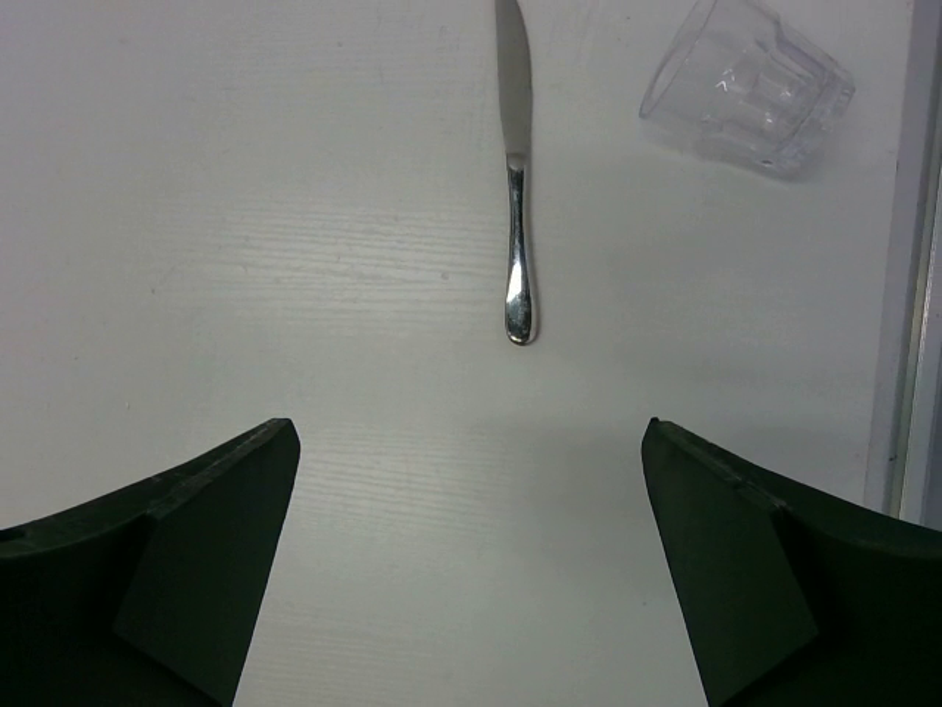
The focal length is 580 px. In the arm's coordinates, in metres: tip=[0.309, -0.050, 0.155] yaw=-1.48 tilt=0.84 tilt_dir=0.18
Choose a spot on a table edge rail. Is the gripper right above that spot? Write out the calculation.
Table edge rail: pixel (905, 296)
Where the gripper would land: (502, 384)
Offset right in the picture: about 0.201 m
Offset up in the picture: about 0.042 m
Picture right, in the arm's axes = (cos(yaw), sin(yaw)) = (cos(-1.48), sin(-1.48)) = (0.091, -0.996)
Picture up, in the arm's axes = (-sin(yaw), cos(yaw)) = (0.996, 0.091)
Move = offset right * picture right + offset up * picture up = 0.201 * (0.091, -0.996) + 0.042 * (0.996, 0.091) = (0.060, -0.196) m
New position = tip + move = (0.309, -0.050) + (0.060, -0.196) = (0.369, -0.246) m
Length of the move = sqrt(0.060^2 + (-0.196)^2) = 0.205 m
Lined up (within 0.02 m)? 0.205 >= 0.02, so no
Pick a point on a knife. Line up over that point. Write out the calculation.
Knife: pixel (512, 190)
Where the gripper would land: (502, 384)
Offset right in the picture: about 0.007 m
Offset up in the picture: about 0.100 m
Picture right, in the arm's axes = (cos(yaw), sin(yaw)) = (cos(-1.48), sin(-1.48)) = (0.091, -0.996)
Picture up, in the arm's axes = (-sin(yaw), cos(yaw)) = (0.996, 0.091)
Move = offset right * picture right + offset up * picture up = 0.007 * (0.091, -0.996) + 0.100 * (0.996, 0.091) = (0.100, 0.002) m
New position = tip + move = (0.309, -0.050) + (0.100, 0.002) = (0.409, -0.048) m
Length of the move = sqrt(0.100^2 + 0.002^2) = 0.100 m
Lined up before moving (within 0.02 m)? 0.100 >= 0.02, so no
